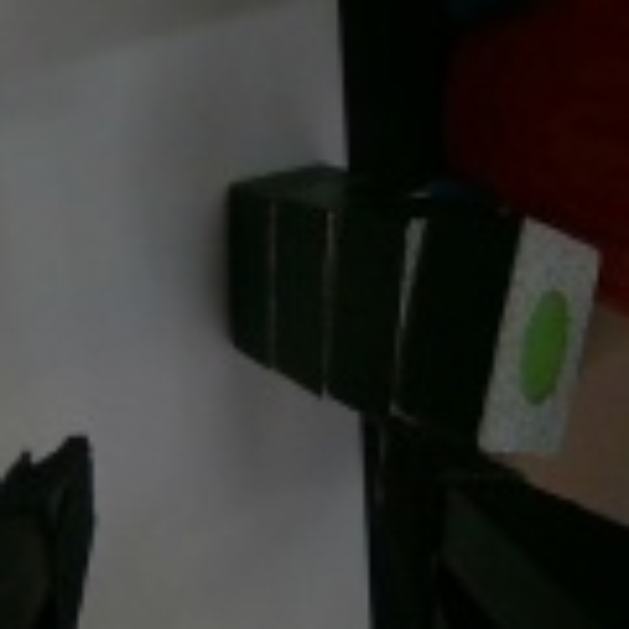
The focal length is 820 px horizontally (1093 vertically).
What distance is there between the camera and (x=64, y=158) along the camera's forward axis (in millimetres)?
211

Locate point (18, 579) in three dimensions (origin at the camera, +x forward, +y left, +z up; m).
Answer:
(0.094, 0.036, -0.024)

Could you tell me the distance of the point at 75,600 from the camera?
0.411ft

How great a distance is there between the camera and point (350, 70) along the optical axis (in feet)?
0.878

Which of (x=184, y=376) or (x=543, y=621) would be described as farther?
(x=184, y=376)

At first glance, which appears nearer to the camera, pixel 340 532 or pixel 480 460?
pixel 480 460

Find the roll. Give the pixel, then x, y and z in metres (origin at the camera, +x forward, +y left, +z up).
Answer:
(397, 293), at (0.209, -0.020, 0.004)

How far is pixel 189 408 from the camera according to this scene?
251 mm

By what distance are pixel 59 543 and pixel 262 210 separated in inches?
5.27

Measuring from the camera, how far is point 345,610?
31.4 centimetres

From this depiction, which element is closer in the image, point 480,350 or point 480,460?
point 480,460

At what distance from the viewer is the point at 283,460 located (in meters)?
0.280

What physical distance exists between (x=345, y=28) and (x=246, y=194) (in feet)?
0.179

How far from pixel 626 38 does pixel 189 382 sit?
0.480 ft

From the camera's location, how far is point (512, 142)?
275 millimetres

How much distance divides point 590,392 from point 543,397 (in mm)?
175

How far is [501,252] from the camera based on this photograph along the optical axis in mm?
203

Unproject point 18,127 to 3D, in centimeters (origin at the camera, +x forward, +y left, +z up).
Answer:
(20.1, 7.6, 3.6)
